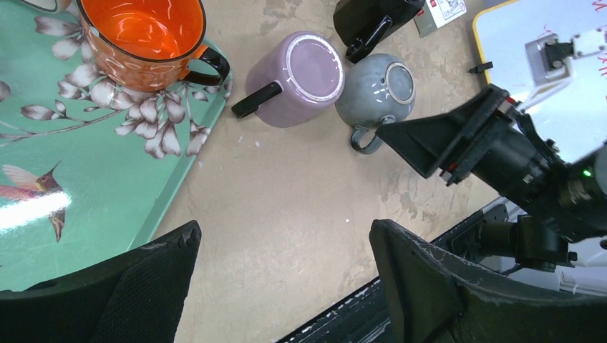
**Question:** Once the photo is flipped top to bottom, which side of the frame holds the green floral tray @ (102, 141), right or left?
[A] left [B] right
**Answer:** [A]

**Question:** If the gripper must move away from the handle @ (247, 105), should it shift left or right in this view?
[A] left [B] right
**Answer:** [B]

**Question:** Measuring x from the photo's centre, increasing to the right, is the green floral tray @ (102, 141)'s horizontal error negative or positive?
[A] positive [B] negative
**Answer:** [B]

